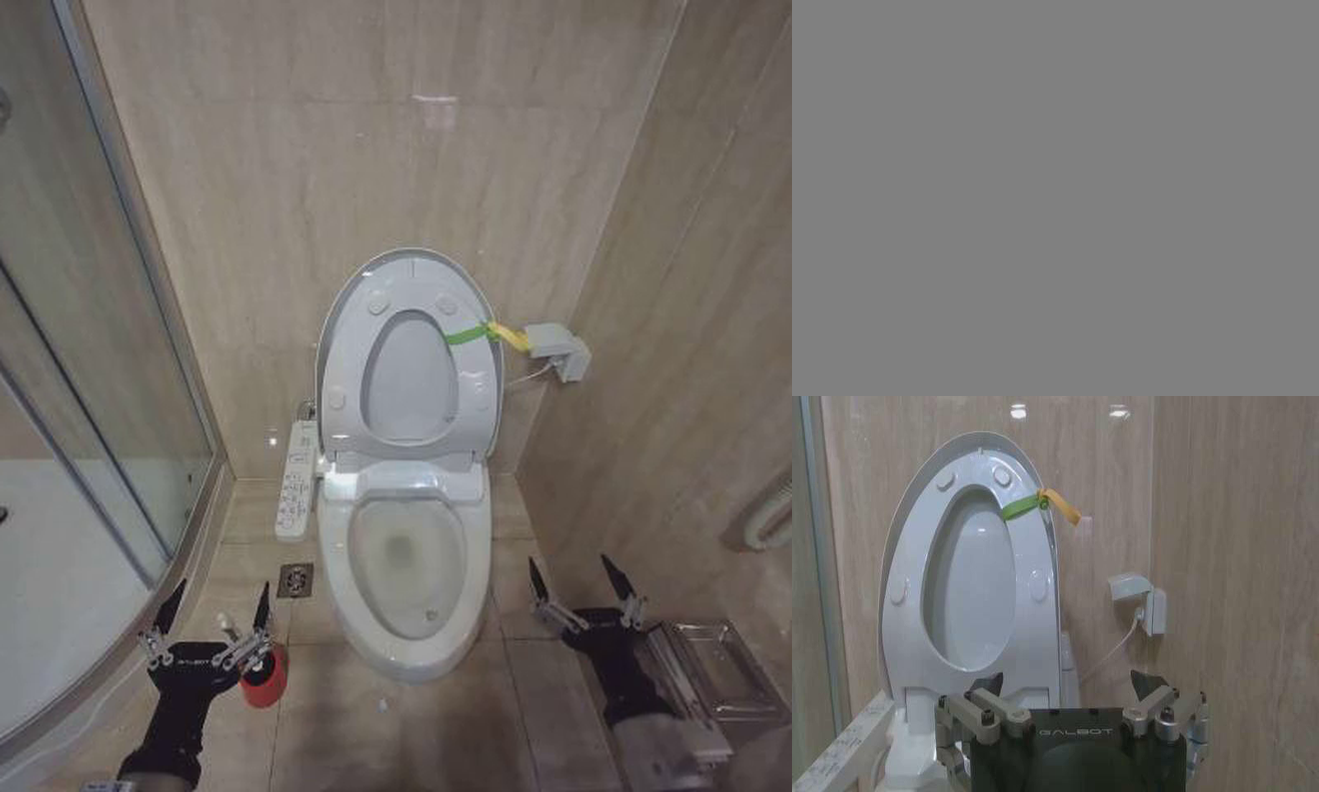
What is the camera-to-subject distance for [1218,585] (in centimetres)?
49.8

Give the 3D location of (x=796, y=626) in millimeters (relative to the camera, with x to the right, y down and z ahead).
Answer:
(-810, 71, 821)

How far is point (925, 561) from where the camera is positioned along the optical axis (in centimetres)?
56.2

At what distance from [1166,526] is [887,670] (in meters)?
0.754

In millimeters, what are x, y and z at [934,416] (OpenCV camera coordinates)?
(-389, -433, 845)

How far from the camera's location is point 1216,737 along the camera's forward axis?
20.04 inches

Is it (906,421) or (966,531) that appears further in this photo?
(906,421)

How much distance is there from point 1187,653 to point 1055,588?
0.349m

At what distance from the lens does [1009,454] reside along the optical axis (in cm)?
60.6

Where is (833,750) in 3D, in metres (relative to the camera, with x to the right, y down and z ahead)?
(-0.441, 0.230, 0.520)

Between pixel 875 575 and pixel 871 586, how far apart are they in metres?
0.034

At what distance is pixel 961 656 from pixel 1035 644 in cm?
19.4

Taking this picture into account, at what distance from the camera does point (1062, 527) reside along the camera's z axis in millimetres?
881

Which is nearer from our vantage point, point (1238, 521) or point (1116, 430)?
point (1238, 521)

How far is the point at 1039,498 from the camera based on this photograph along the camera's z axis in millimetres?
556

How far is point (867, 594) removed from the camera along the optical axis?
915 mm

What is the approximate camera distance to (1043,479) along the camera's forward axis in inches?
34.08

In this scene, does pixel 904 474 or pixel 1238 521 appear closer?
pixel 1238 521

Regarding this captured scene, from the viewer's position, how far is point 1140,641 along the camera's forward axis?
0.889m

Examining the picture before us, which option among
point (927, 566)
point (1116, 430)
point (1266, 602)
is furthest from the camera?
point (1116, 430)

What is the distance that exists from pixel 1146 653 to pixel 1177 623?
0.229 meters

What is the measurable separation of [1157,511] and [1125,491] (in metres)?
0.113

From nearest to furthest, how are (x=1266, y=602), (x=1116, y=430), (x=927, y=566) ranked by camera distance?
(x=1266, y=602)
(x=927, y=566)
(x=1116, y=430)
